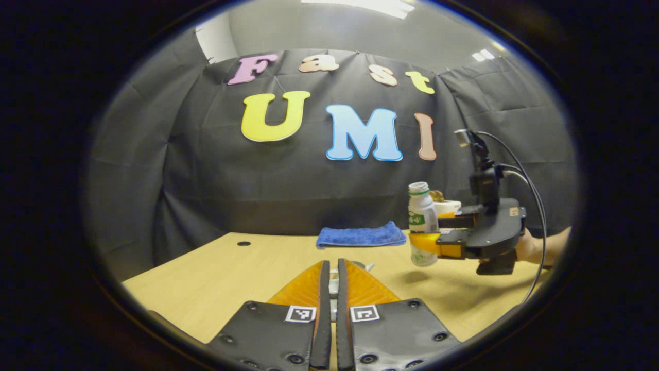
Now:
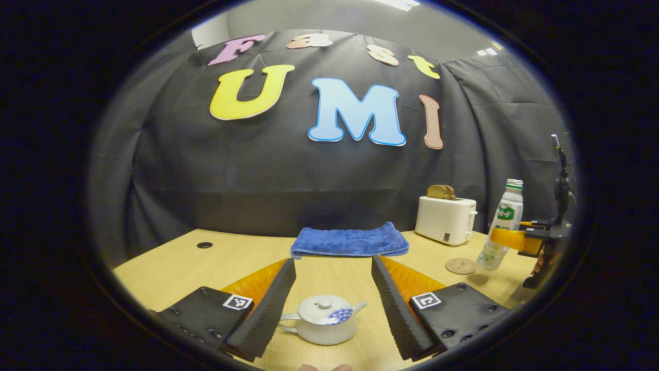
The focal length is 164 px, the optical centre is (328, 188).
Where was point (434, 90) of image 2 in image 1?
[429, 105]
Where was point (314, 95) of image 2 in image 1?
[328, 120]
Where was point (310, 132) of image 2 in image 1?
[328, 153]
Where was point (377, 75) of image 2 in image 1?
[378, 97]
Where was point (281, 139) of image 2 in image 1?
[305, 158]
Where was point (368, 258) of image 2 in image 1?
[375, 247]
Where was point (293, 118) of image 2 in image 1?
[313, 140]
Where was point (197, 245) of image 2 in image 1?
[237, 244]
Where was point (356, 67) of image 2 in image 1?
[360, 90]
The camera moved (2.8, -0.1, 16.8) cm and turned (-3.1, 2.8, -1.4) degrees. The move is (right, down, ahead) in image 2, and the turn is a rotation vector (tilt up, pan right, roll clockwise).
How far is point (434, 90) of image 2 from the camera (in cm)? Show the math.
Match in image 1: (429, 105)
Lens distortion: too large to triangulate
Depth ≈ 60.8 cm
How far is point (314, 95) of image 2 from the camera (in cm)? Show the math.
Match in image 1: (328, 120)
Lens distortion: too large to triangulate
Depth ≈ 53.0 cm
